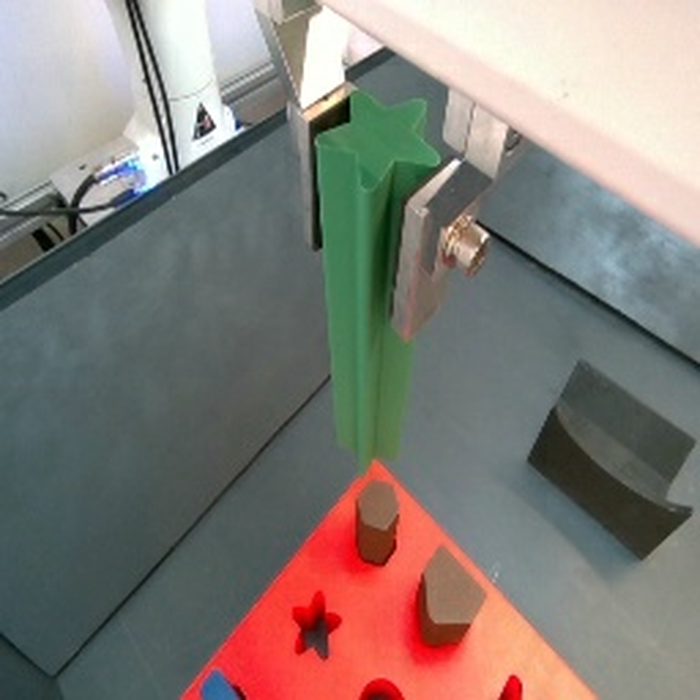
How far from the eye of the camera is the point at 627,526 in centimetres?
39.4

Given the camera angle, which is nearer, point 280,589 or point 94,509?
point 280,589

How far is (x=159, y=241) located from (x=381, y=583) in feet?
0.992

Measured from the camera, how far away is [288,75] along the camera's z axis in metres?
0.123

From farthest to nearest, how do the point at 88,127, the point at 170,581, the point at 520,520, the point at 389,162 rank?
the point at 88,127 → the point at 520,520 → the point at 170,581 → the point at 389,162

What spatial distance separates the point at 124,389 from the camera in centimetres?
38.1

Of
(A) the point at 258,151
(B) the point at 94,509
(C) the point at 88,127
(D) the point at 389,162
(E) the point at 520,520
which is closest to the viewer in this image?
(D) the point at 389,162

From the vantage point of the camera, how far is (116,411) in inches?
14.82

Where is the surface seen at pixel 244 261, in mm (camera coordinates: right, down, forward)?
(-101, -72, 446)

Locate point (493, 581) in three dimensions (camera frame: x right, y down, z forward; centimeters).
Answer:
(14.0, 15.8, 39.2)

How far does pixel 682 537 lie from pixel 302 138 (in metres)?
0.477

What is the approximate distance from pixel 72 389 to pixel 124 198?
29.1cm

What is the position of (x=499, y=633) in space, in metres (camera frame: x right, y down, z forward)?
(0.120, 0.160, 0.324)

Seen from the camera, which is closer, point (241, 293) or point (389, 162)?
point (389, 162)

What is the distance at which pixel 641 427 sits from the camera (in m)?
0.442

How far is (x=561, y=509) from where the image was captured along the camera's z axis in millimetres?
425

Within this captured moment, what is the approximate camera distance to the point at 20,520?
336mm

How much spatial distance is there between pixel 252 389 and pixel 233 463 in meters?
0.060

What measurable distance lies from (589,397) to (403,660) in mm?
304

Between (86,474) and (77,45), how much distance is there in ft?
2.113

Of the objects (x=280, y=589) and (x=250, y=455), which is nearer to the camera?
(x=280, y=589)

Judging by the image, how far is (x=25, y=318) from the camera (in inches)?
13.31

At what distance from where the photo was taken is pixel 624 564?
39.8cm
